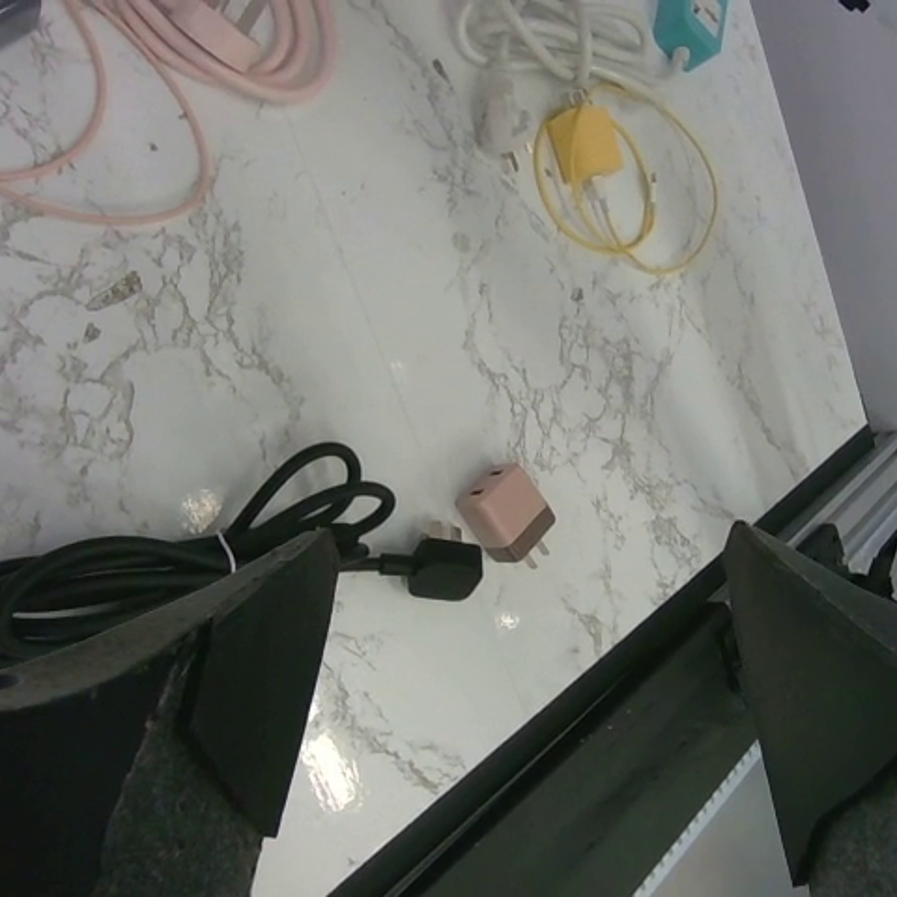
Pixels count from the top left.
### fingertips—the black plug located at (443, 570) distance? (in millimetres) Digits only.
238

